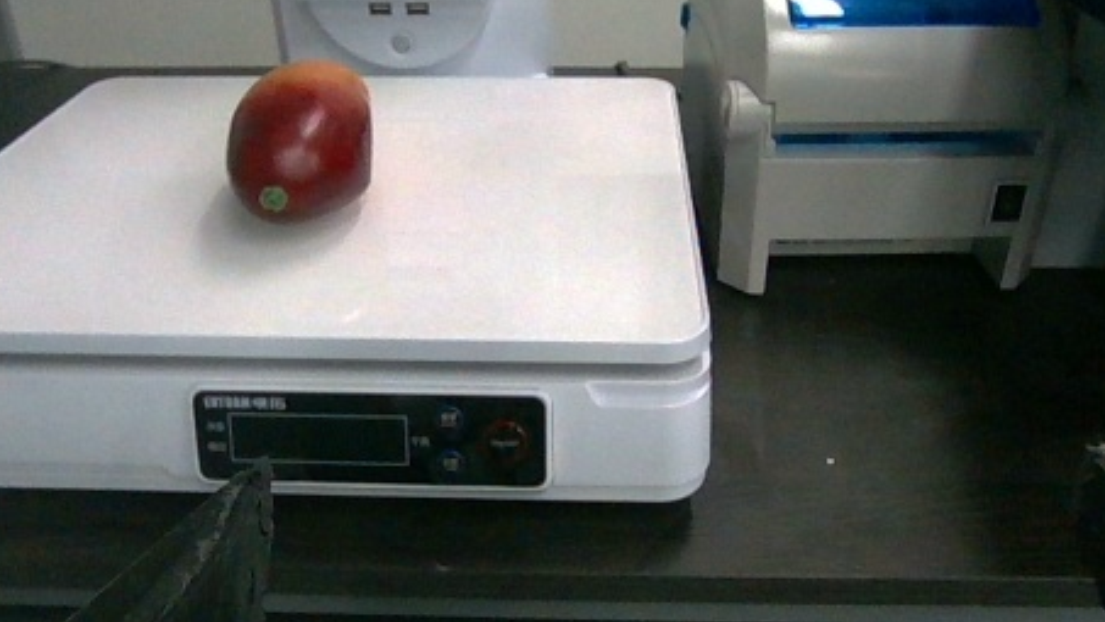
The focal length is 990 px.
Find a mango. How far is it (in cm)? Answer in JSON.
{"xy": [298, 137], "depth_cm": 40.1}
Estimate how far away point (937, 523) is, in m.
0.40
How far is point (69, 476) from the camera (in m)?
0.39
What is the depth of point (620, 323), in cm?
36.7
